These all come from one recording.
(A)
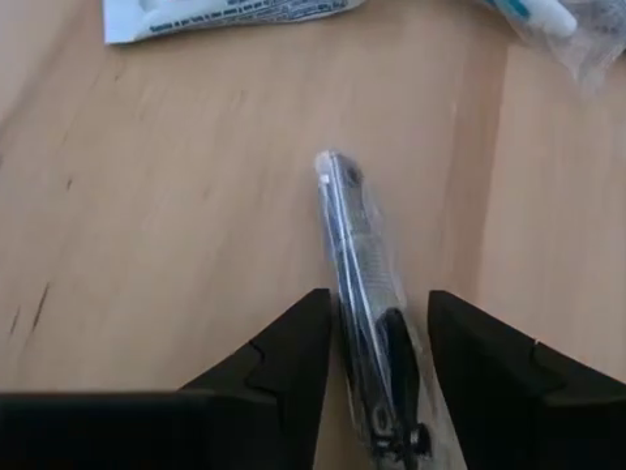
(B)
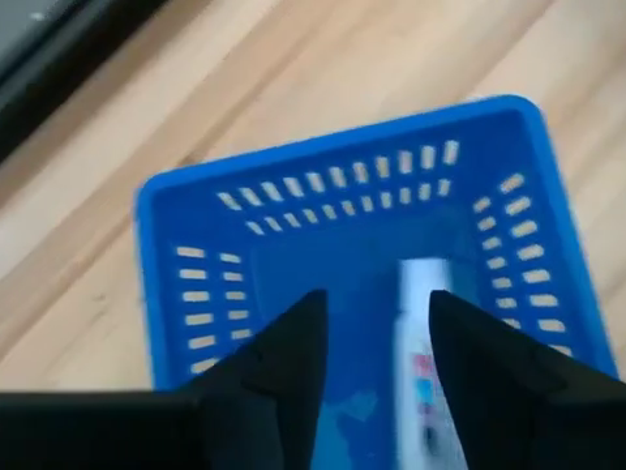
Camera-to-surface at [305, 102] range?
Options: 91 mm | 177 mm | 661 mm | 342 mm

177 mm

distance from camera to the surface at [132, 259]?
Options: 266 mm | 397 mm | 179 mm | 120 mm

179 mm

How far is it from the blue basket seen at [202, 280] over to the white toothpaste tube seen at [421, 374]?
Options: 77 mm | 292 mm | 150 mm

77 mm

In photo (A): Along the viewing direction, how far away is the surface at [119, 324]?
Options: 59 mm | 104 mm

104 mm

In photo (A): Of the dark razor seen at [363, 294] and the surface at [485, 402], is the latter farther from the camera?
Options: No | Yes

No

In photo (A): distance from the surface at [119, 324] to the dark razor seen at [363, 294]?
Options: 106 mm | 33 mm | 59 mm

59 mm

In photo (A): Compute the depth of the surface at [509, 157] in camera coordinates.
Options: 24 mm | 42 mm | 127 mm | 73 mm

127 mm

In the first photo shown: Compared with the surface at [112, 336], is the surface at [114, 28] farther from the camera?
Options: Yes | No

Yes

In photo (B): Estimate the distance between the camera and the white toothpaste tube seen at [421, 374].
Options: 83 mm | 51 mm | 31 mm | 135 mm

135 mm

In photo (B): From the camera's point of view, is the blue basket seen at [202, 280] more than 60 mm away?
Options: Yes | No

Yes

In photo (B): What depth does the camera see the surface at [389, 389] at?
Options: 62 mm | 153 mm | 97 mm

153 mm

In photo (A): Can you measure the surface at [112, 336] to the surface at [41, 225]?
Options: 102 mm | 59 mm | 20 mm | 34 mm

34 mm

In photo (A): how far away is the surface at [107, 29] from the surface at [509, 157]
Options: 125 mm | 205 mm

125 mm

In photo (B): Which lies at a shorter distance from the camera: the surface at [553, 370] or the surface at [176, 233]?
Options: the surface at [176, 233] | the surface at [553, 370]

the surface at [553, 370]

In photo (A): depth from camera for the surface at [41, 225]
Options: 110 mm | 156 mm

110 mm

